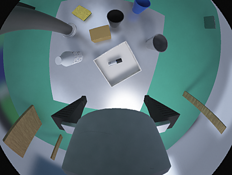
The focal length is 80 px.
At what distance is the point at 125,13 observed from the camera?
30.1cm

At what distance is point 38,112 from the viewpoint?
5.173ft

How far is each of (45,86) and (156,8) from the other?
2670 millimetres

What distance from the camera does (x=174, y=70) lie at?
4.283 ft

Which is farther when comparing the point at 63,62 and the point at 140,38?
the point at 140,38

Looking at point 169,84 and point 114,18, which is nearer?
point 114,18

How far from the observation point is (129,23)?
0.33 meters

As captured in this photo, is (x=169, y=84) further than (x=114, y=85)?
Yes

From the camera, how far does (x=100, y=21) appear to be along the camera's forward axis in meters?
0.32

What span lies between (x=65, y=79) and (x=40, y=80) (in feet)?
5.09

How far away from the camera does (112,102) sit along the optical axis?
51.6 cm

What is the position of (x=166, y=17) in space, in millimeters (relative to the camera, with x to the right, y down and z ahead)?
(934, -1295, 866)

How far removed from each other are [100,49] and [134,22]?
0.788 feet

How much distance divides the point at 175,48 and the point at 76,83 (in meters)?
1.71

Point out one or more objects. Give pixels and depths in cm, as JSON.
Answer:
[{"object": "tray", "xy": [119, 68], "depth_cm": 42.7}, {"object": "cup", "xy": [115, 17], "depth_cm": 29.2}, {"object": "battery", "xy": [115, 62], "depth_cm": 39.1}, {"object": "bottle", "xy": [69, 58], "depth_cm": 25.7}, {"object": "block", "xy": [100, 33], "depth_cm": 28.7}, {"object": "sponge", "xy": [81, 13], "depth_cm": 26.1}]

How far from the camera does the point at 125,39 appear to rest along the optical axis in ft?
1.21

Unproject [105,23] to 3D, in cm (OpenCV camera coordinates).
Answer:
(-5.5, -33.1, 32.4)

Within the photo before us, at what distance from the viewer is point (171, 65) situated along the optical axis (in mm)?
1262
